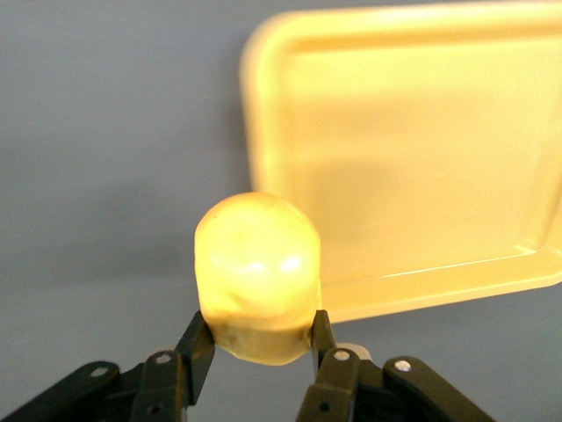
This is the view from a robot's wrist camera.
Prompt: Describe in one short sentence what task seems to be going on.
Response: The gripper seems to be picking up or placing a rounded yellow object beside a yellow tray.

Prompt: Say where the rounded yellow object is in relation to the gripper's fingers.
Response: Between the fingertips

Prompt: Please tell me the depth of the spot located at column 256, row 277 as seen from the camera. Answer in a sentence.
Response: From where the picture was taken, the spot located at column 256, row 277 is about 0.128 m away.

Prompt: From the camera, how far is the point at column 216, row 252? Answer in a sentence.
Response: The range from the camera to the point at column 216, row 252 is 0.131 m.

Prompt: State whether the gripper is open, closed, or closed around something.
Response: Partly open, around an object

Prompt: From where the camera stands, is the point at column 78, row 69 or the point at column 60, row 318 closer? Answer in a sentence.
Response: Of the point at column 78, row 69 and the point at column 60, row 318, the shallower in depth is the point at column 78, row 69.

